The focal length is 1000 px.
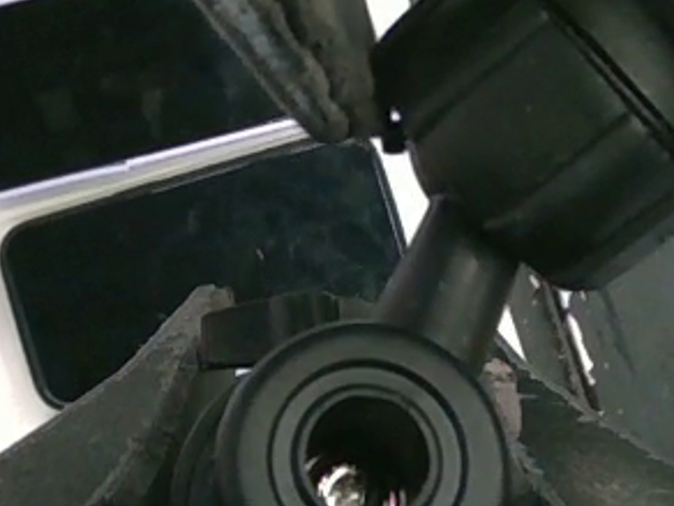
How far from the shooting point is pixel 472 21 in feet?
0.252

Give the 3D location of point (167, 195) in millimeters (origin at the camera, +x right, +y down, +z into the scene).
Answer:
(-65, -23, 383)

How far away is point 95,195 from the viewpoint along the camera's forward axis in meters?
0.388

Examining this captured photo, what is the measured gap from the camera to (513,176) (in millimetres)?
79

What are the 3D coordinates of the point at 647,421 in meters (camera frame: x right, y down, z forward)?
(0.126, 0.068, 0.410)

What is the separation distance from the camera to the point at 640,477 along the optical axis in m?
0.076

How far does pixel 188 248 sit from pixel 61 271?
0.049 metres

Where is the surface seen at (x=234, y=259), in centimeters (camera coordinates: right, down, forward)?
(-3.9, 0.2, 38.5)

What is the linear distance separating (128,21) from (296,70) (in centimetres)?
32.8

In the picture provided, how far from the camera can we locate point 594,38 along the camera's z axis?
0.238ft

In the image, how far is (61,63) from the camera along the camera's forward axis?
1.241ft

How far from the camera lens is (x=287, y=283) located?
387 millimetres

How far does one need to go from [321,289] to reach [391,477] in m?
0.305

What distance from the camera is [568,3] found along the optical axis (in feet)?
0.238

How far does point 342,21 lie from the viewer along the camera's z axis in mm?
73
